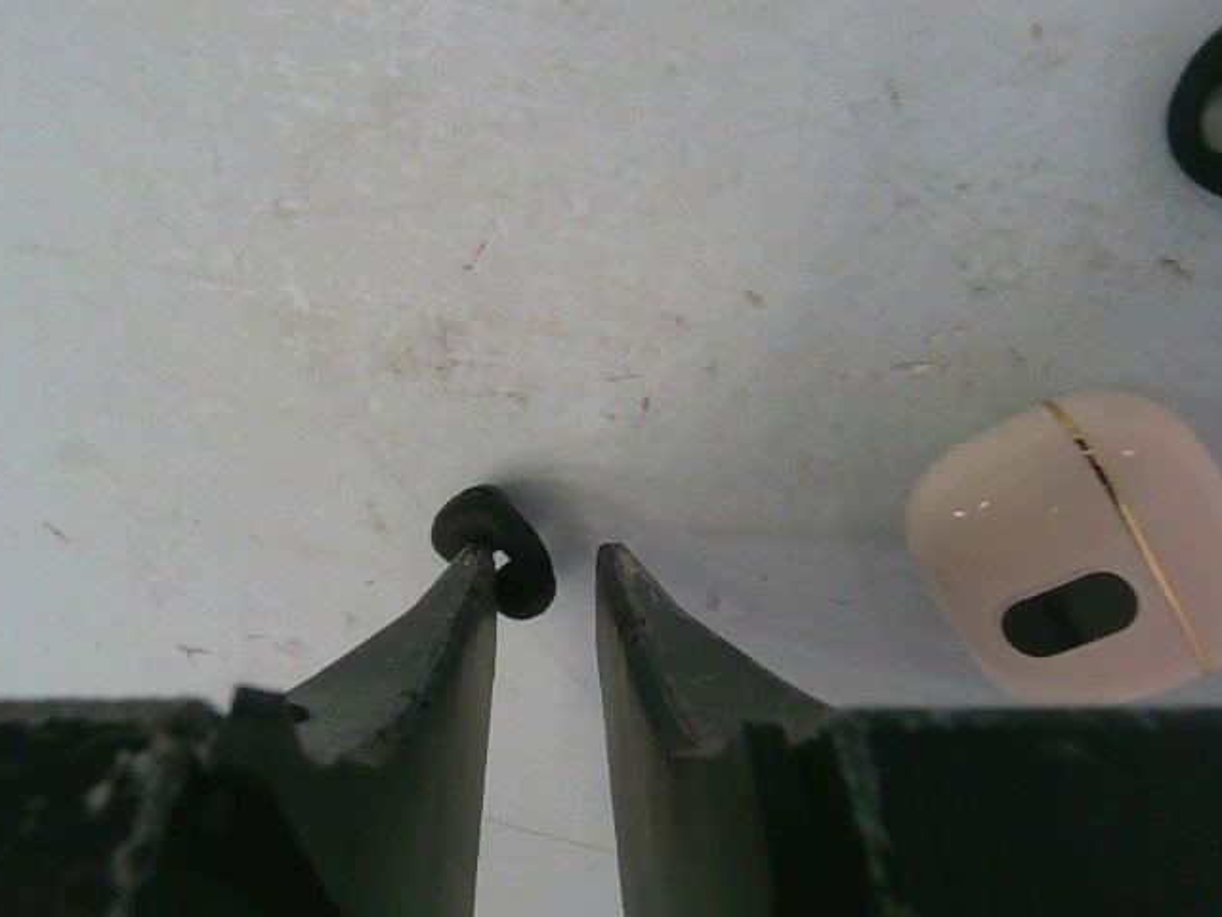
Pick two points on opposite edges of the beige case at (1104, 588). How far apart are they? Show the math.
Actual size: about 5.0 cm
Edges: (1018, 414), (1156, 691)
Size in the image = sqrt((1156 - 1018)^2 + (691 - 414)^2) = 309 px
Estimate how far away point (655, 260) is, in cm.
13.6
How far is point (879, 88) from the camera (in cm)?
12.0
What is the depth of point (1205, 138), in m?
0.114
